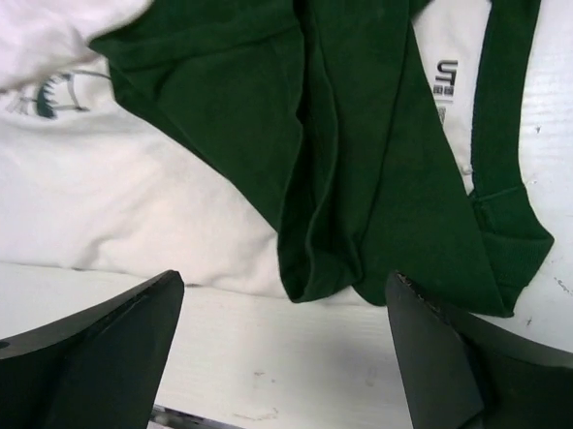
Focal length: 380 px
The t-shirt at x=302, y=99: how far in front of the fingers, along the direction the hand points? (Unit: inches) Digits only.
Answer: 4.7
